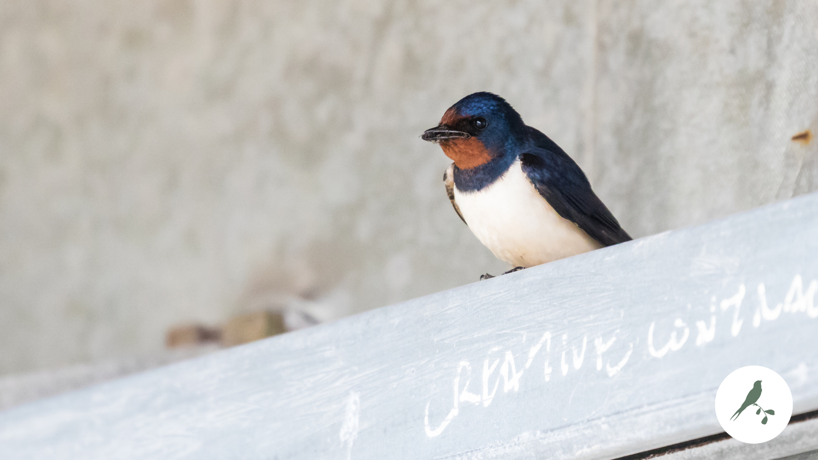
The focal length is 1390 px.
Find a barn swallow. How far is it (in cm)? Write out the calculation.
Pixel: (518, 186)
Edges: (444, 115), (588, 251)
Span in pixels = sqrt((588 - 444)^2 + (251 - 115)^2) = 198 px
Actual span: about 6.8 cm
Distance = focal length * actual span / span in pixels = 1390 * 6.8 / 198 = 47.7 cm
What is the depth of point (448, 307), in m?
0.429
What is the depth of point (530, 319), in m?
0.407
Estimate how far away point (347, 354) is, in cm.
44.5
